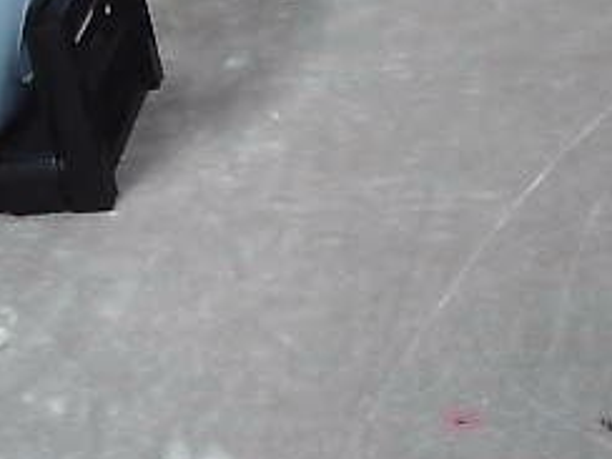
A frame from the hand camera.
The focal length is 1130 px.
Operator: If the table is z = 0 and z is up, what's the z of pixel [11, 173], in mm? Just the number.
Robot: 16
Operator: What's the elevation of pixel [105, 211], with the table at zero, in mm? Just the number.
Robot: 0
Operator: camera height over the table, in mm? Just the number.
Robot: 215
